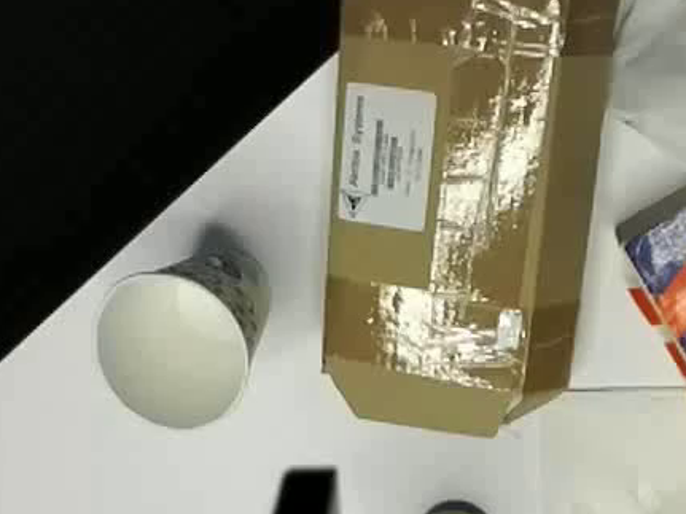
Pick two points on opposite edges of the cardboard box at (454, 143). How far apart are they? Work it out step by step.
Real span ≈ 14.7 cm
Opposite edges: (333, 129), (597, 160)
Apparent span = √((597 − 333)² + (160 − 129)²) = 266 px
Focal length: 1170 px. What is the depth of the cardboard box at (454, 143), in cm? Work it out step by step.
Distance = focal length × real span ÷ apparent span = 1170 × 14.7 ÷ 266 = 64.7 cm
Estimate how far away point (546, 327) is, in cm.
67.9
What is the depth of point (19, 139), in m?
1.50
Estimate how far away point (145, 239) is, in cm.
73.7
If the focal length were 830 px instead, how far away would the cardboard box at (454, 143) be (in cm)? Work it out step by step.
Distance = focal length × real span ÷ apparent span = 830 × 14.7 ÷ 266 = 45.9 cm
